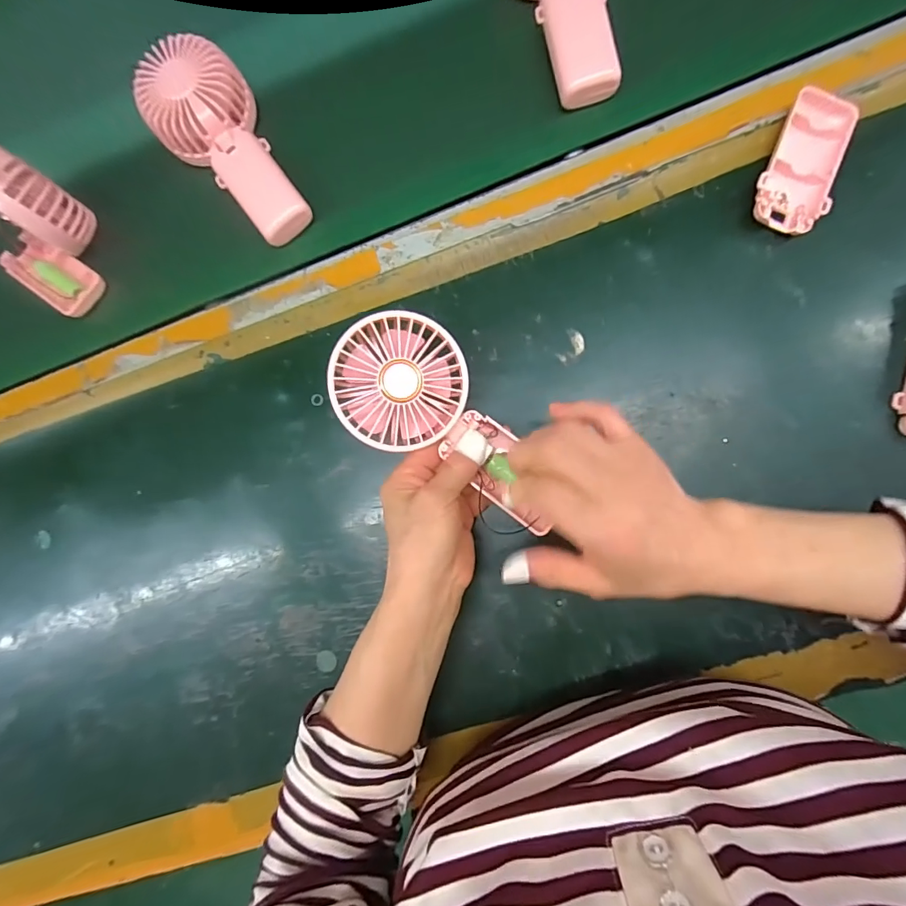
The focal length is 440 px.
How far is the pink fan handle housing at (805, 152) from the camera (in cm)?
31.1
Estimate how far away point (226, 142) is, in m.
0.34
